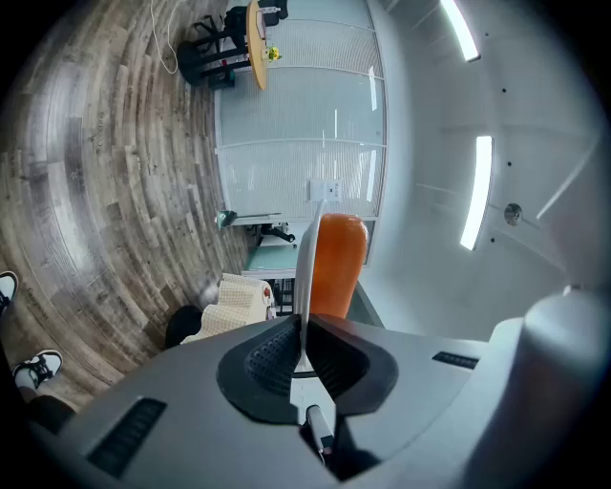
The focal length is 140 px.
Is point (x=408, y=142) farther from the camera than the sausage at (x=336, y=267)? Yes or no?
yes
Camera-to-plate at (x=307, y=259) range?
around 10.0 centimeters
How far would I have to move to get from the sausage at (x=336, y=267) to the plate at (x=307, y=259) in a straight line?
around 2.7 centimeters
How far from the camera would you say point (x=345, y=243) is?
around 10.8 centimeters
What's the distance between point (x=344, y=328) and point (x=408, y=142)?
around 266.8 centimeters
